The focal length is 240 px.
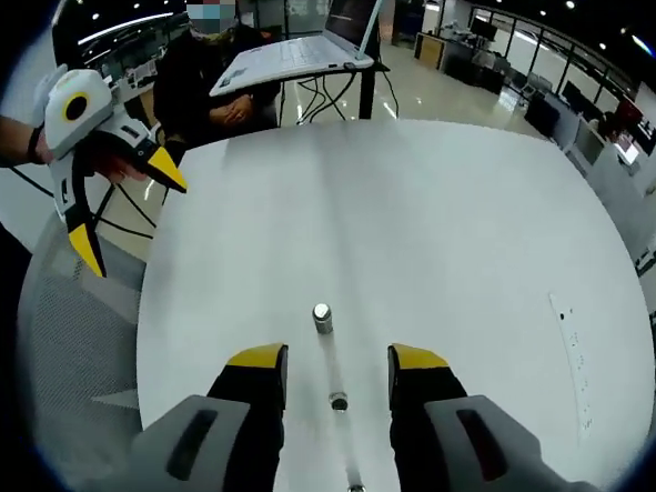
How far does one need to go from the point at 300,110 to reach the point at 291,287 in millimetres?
2242

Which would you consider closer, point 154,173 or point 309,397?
point 154,173

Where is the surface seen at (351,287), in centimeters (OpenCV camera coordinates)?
(2.5, 4.5, 25.2)

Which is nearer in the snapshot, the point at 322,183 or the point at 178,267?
the point at 178,267

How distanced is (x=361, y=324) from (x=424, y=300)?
0.251ft

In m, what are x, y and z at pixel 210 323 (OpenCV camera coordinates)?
(-0.131, 0.086, 0.228)

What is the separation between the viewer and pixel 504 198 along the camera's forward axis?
330 millimetres

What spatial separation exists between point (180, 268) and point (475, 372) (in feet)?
1.237

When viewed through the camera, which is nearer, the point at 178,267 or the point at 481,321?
the point at 481,321

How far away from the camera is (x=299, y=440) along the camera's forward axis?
0.164 m

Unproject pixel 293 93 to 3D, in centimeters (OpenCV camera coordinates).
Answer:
(-41.0, -176.9, 230.6)

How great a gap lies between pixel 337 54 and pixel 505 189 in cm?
39.4

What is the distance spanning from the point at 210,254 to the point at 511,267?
41.0 cm

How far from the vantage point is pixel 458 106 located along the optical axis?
7.621 ft

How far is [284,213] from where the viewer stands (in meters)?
0.310

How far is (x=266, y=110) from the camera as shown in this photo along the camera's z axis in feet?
2.570

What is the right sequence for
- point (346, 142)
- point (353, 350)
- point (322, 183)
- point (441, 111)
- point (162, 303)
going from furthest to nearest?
point (441, 111)
point (346, 142)
point (322, 183)
point (162, 303)
point (353, 350)

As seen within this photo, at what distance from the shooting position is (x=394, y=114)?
2.014 meters

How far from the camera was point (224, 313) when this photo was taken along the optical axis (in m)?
0.235

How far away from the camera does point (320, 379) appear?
0.199 meters

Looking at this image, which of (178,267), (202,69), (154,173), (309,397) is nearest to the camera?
(154,173)

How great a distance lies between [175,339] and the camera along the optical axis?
215 mm

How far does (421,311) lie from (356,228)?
0.129 meters
